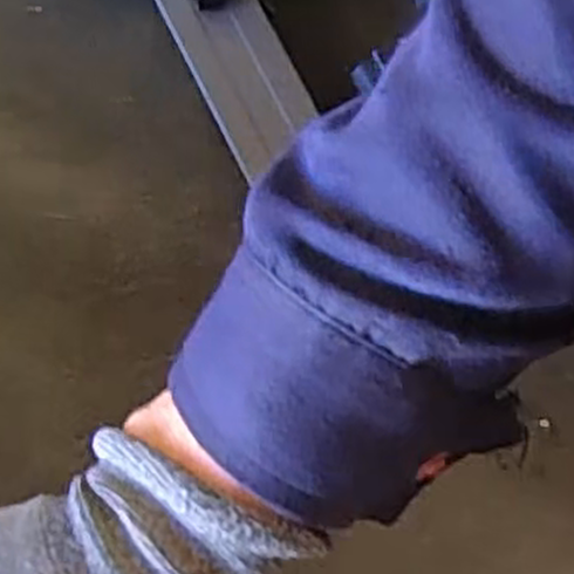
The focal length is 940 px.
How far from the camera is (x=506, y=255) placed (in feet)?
0.747

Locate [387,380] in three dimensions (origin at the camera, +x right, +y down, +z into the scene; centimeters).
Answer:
(2.3, 2.2, 23.0)

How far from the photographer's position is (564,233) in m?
0.228

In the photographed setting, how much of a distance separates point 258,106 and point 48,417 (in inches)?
8.01

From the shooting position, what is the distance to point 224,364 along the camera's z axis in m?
0.239

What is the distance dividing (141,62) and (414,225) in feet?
1.191

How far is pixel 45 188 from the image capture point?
0.530 metres

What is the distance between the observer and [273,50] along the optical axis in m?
0.521

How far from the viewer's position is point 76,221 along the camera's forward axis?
52.9 cm

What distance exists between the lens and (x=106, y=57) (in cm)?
55.4

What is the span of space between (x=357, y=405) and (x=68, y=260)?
0.329 meters

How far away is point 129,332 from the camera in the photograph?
0.522m

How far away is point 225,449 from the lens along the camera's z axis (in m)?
0.232

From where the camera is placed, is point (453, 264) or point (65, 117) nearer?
point (453, 264)

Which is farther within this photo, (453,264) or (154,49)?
(154,49)

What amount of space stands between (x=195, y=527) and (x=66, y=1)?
41.9cm

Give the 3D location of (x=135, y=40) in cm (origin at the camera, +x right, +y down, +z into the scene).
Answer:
(-9.2, -15.1, 55.5)

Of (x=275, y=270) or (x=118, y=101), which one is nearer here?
(x=275, y=270)

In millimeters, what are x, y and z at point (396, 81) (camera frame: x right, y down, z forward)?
(28, -53, 241)

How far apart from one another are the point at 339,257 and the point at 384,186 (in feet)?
0.067
